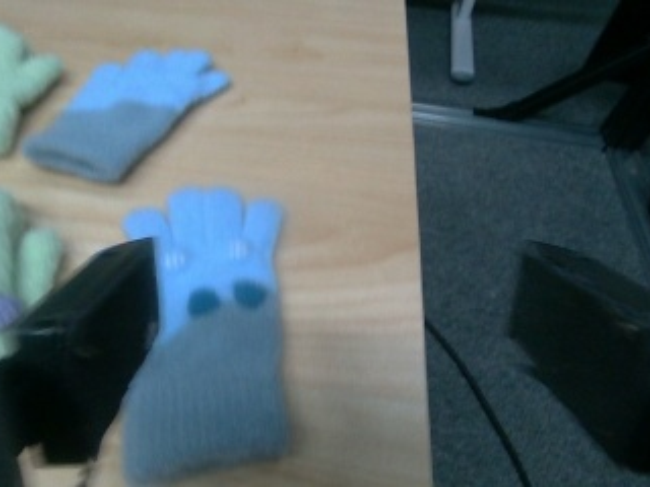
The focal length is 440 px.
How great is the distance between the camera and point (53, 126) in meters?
0.230

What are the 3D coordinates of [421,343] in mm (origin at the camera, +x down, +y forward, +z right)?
(42, 190, 40)

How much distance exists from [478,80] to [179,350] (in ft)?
4.842

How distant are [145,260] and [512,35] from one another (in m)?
1.845

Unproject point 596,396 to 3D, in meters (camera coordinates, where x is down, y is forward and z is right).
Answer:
(0.024, 0.071, 0.041)

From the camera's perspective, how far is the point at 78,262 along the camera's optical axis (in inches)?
7.76

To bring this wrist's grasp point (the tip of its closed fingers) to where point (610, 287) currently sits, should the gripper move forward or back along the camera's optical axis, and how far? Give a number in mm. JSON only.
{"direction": "back", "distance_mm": 40}

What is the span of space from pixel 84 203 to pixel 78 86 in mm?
110

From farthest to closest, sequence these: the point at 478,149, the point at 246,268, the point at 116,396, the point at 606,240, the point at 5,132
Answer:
1. the point at 478,149
2. the point at 606,240
3. the point at 5,132
4. the point at 246,268
5. the point at 116,396

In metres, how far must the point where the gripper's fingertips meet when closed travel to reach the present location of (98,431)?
0.063

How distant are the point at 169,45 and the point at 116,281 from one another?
298 mm

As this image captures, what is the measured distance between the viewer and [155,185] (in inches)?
9.08

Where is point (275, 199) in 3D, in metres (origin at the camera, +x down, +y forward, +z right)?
(-0.023, 0.231, -0.027)

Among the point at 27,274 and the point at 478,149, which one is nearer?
the point at 27,274

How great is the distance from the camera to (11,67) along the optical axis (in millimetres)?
253

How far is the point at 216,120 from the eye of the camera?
10.53 inches

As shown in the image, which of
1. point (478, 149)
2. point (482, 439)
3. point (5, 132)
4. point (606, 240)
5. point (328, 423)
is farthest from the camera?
point (478, 149)

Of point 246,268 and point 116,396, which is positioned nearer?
point 116,396

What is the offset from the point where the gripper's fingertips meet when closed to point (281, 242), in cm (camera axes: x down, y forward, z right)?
(-0.7, 10.3, -2.1)

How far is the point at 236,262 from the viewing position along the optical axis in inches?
7.59

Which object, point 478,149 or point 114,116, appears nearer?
point 114,116

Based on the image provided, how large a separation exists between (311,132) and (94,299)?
21.7cm

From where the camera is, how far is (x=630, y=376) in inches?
2.53

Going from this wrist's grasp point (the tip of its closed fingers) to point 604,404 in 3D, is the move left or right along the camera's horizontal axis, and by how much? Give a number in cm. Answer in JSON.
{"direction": "right", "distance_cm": 4.2}

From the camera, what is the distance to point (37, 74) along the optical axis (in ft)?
0.848

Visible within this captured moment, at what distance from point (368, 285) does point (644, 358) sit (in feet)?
0.476

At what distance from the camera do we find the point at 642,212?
3.748 feet
